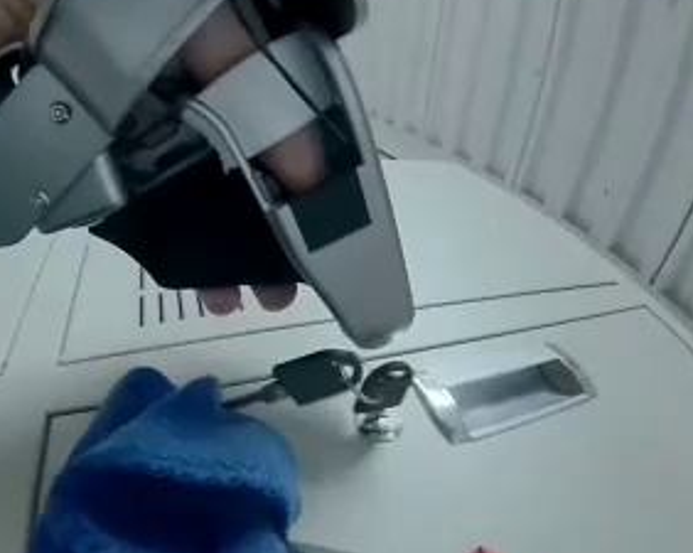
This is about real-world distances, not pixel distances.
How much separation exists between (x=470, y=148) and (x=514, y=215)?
1701 millimetres

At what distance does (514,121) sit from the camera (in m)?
1.657

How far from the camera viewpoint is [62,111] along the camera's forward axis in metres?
0.069

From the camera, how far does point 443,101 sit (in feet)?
6.681

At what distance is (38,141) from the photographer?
69 mm

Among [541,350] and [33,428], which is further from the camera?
[541,350]

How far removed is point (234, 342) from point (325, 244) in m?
0.096

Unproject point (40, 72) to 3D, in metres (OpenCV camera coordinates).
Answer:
(-0.064, -0.050, 0.063)

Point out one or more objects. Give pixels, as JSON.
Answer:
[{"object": "key", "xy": [320, 374]}]

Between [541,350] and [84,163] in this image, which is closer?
[84,163]

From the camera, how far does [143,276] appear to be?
212 mm

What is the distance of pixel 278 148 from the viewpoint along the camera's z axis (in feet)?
0.299

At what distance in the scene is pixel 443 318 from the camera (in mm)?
220

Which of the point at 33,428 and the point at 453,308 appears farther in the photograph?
the point at 453,308

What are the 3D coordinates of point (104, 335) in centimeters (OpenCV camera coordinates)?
(-12.4, 2.7, 16.3)

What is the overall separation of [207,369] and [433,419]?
104 millimetres

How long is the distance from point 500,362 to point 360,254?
12.8 centimetres

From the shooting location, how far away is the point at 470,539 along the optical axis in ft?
0.371
